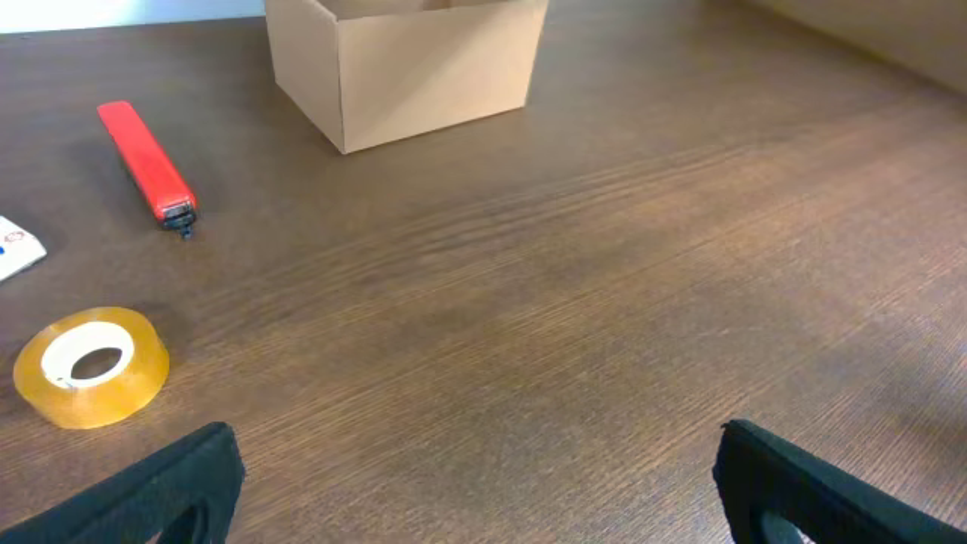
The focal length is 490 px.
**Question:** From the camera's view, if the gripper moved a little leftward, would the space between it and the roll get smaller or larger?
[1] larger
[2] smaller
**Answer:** [2]

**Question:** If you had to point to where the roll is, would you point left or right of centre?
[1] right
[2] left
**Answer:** [2]

